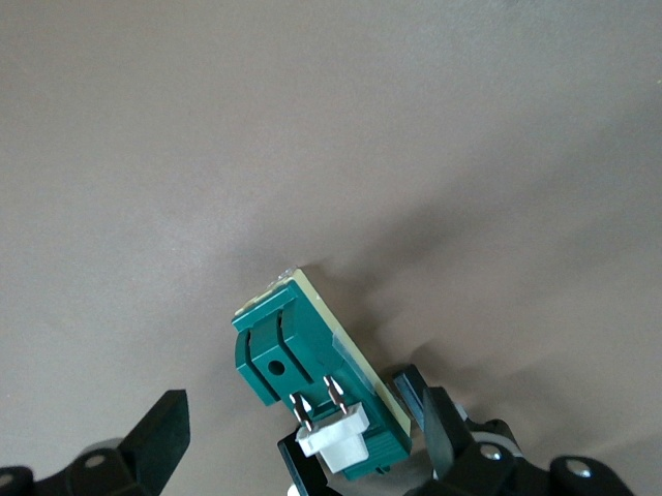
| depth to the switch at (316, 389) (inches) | 8.2 |
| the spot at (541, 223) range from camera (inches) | 7.9 |
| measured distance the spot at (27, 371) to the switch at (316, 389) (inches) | 9.2 |
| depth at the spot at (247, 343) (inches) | 8.3 |
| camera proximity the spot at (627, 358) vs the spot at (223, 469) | spot at (627, 358) |
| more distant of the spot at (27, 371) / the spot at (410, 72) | spot at (27, 371) |
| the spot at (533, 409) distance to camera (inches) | 9.1 |
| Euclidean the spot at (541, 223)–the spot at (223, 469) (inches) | 10.4 |
